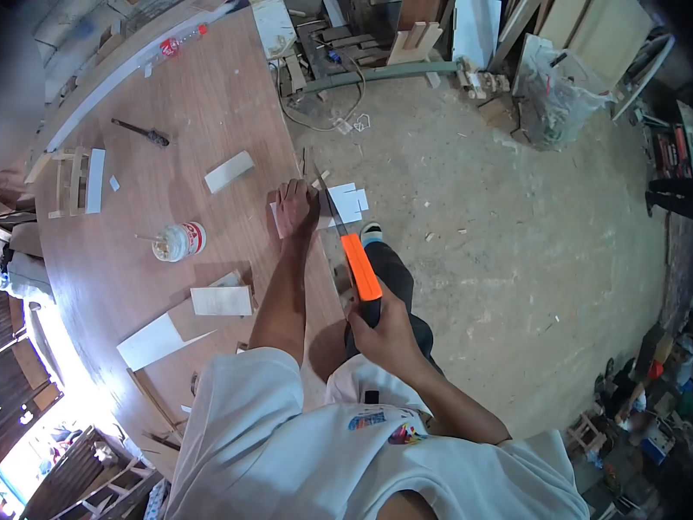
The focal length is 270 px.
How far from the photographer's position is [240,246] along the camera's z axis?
587 millimetres

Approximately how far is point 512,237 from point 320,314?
1.324 metres

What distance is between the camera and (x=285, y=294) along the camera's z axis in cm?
38.8

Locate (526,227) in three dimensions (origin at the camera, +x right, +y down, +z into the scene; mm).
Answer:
(1115, -211, 1363)

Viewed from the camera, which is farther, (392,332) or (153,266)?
(153,266)

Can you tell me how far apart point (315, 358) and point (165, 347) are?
0.440 metres

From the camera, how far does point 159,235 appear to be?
449 mm

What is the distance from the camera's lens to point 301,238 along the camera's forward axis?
506mm

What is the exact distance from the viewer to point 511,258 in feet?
4.624

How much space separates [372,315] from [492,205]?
1367mm

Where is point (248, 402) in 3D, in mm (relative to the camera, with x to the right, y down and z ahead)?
(-89, 129, 206)

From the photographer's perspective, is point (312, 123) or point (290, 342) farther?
point (312, 123)

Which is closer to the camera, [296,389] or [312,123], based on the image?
[296,389]

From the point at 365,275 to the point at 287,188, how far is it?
1.018 ft

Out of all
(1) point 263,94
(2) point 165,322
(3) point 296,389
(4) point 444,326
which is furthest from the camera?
(4) point 444,326

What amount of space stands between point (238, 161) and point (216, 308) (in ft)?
1.121

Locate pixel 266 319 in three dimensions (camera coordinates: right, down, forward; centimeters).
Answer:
(-10.9, 8.1, 34.9)

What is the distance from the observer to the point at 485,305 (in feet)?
4.781

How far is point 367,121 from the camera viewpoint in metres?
1.232

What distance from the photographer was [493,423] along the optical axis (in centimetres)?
29.7

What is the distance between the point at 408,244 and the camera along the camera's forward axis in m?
1.344

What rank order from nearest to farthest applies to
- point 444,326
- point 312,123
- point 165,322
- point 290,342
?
1. point 290,342
2. point 165,322
3. point 312,123
4. point 444,326

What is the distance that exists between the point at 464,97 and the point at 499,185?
0.546 metres
